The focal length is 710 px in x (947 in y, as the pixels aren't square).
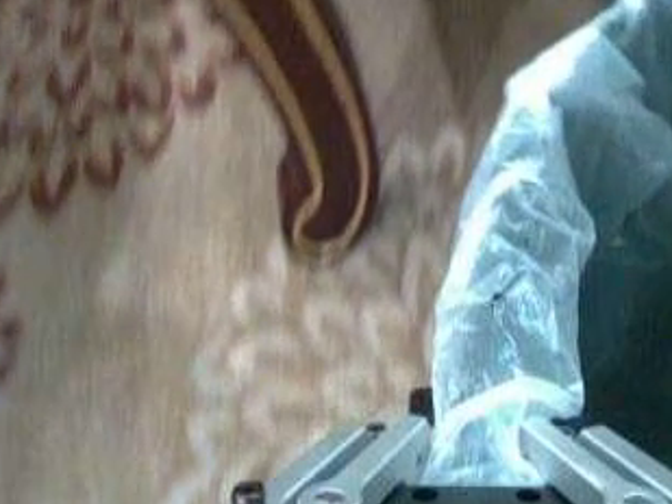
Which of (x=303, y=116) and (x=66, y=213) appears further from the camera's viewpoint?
(x=66, y=213)

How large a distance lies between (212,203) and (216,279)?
0.078 meters

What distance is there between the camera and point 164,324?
69.0cm

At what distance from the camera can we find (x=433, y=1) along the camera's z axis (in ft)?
2.642

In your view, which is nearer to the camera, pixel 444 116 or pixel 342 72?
pixel 342 72

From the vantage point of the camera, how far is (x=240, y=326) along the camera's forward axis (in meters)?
0.665

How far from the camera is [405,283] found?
0.637m

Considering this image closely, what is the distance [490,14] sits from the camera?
77.1cm

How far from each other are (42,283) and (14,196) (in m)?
0.124

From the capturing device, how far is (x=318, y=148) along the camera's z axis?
2.056 feet

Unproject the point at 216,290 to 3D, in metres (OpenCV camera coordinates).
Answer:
(-0.111, 0.025, 0.694)

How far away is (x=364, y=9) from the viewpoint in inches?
32.59

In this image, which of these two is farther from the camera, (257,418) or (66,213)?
(66,213)

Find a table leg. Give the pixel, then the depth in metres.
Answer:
[290, 11], 0.550 metres

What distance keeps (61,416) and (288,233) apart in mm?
230

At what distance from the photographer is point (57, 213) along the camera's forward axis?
803mm

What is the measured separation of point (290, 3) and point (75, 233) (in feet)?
1.173

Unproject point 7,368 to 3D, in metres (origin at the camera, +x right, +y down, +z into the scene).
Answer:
(-0.305, 0.079, 0.716)
